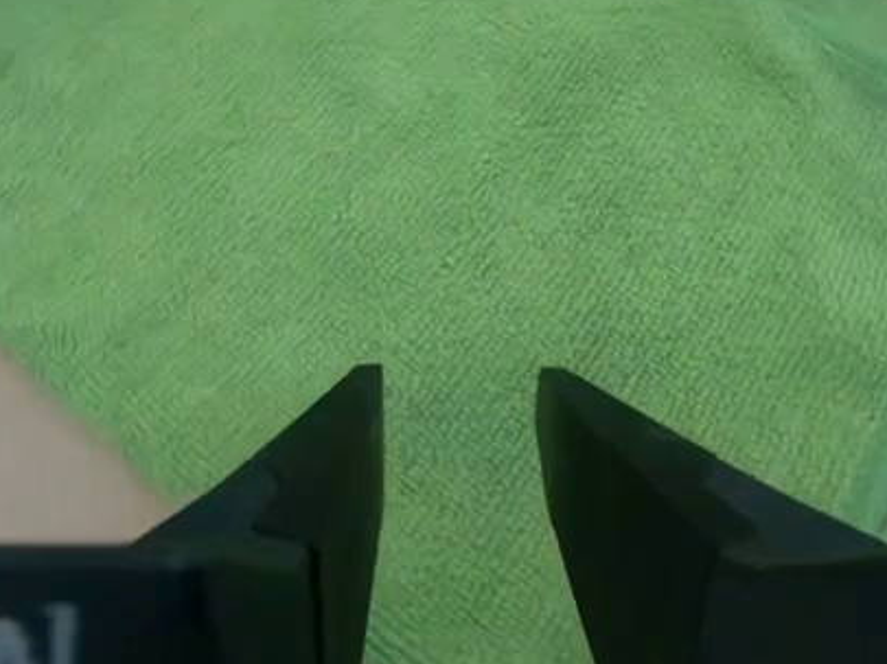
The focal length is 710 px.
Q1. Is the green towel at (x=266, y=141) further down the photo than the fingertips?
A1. No.

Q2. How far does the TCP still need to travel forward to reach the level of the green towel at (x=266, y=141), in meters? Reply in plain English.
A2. The approach depth from the fingertips to the green towel at (x=266, y=141) is about 0.081 m.

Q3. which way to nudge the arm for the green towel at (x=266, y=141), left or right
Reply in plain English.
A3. With the gripper as reference, the green towel at (x=266, y=141) sits to the left.

